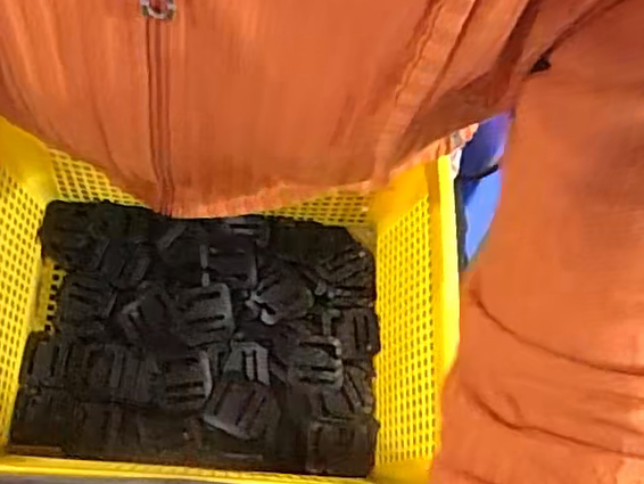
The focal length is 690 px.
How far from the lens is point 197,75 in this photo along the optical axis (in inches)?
9.70

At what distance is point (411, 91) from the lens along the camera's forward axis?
23.0cm

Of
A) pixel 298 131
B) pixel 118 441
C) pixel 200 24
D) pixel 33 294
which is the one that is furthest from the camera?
pixel 33 294

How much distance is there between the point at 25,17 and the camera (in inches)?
8.62

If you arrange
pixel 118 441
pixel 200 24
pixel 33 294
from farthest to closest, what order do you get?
pixel 33 294
pixel 118 441
pixel 200 24

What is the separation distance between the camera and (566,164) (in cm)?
22.6

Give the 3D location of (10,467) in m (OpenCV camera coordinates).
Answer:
(-0.157, 0.114, 0.328)

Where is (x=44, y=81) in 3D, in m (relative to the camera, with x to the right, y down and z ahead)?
(-0.101, -0.058, 0.247)

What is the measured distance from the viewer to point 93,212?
50.9 centimetres

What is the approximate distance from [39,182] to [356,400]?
27.4 centimetres

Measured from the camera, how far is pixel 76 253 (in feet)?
1.631

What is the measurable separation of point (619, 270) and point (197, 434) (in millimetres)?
307

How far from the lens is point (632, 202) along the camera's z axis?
217 millimetres

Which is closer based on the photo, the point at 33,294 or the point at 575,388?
the point at 575,388

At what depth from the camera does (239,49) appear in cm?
23.4

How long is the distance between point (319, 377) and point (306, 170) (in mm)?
210

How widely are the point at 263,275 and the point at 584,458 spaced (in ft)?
0.984

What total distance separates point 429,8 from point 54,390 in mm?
368

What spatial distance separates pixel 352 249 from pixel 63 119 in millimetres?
288

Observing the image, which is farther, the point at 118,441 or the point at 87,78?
the point at 118,441

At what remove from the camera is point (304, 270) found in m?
0.512

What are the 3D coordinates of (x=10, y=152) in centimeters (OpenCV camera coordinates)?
(-21.0, -6.0, 45.3)

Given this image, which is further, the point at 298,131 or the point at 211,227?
the point at 211,227
